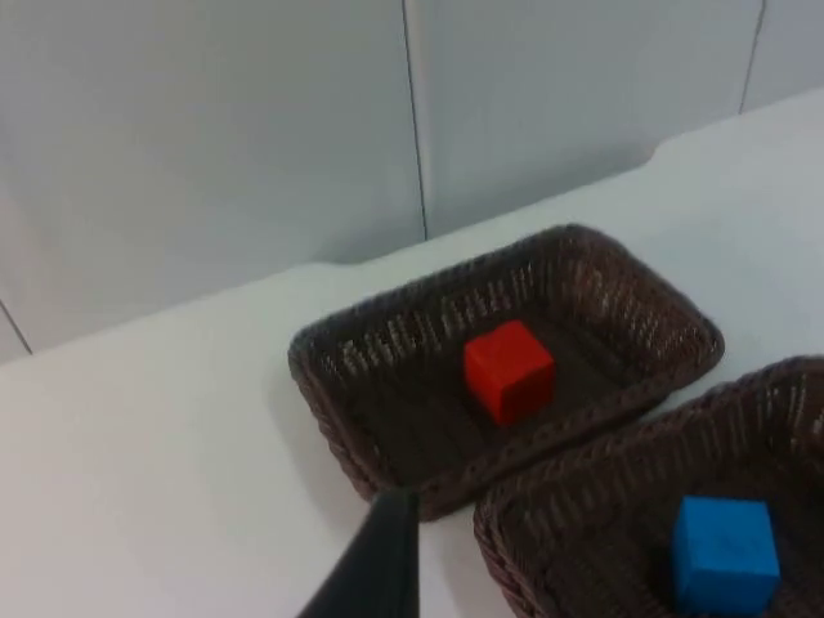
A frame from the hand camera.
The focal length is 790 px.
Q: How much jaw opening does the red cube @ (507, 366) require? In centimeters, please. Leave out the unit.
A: 7
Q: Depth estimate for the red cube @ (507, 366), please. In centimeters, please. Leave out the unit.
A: 58
